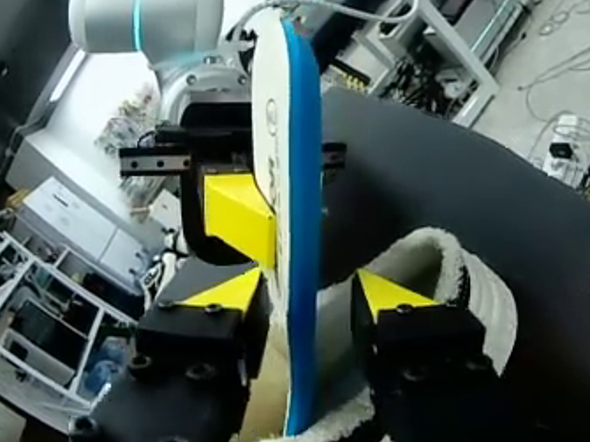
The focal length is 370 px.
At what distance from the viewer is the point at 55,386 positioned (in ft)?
7.269

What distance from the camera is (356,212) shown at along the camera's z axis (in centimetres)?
31.4

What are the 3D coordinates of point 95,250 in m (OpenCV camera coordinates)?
(-2.133, 0.418, 3.633)

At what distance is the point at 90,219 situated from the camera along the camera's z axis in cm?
393.7

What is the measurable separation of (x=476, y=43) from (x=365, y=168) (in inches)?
55.41

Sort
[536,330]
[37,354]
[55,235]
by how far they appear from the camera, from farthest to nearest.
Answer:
[55,235]
[37,354]
[536,330]

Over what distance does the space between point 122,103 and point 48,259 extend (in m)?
2.350

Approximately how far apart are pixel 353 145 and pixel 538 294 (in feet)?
0.919

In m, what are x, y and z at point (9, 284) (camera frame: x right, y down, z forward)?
(-2.539, 0.736, 2.615)

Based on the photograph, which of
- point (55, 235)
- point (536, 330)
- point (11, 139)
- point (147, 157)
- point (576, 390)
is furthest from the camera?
point (11, 139)

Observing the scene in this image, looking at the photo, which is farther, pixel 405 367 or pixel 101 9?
pixel 101 9

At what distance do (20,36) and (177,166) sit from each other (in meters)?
4.637

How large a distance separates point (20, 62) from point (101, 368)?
11.560 ft

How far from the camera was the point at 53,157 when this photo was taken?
4.070 meters

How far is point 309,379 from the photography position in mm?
119

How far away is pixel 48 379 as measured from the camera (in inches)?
87.38

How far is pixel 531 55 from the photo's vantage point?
1228 mm

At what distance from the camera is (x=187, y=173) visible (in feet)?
0.668

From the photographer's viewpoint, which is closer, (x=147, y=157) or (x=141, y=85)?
(x=147, y=157)

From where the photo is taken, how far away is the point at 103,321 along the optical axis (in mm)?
3217

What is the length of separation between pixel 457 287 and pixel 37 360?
3.246 meters

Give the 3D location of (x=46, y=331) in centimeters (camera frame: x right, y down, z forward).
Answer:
(-207.2, 106.4, 256.4)

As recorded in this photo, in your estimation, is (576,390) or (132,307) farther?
(132,307)
